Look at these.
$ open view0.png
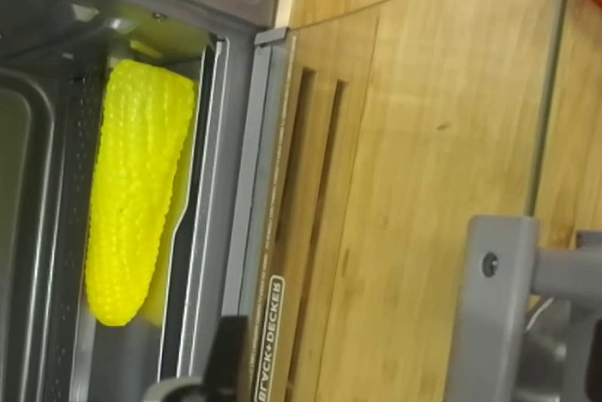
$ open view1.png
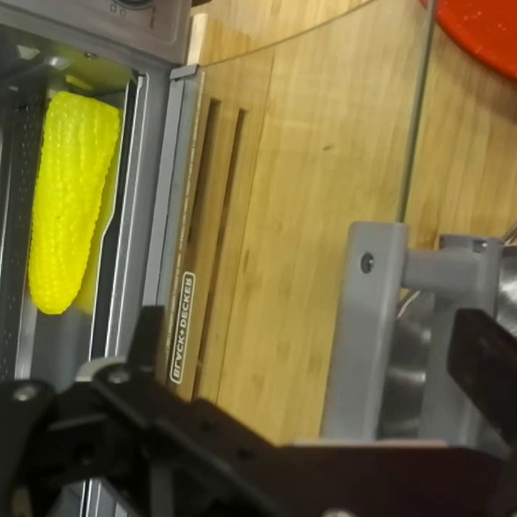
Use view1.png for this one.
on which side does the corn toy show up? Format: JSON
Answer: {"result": "left"}
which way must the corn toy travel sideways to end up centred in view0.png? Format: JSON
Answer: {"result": "right"}
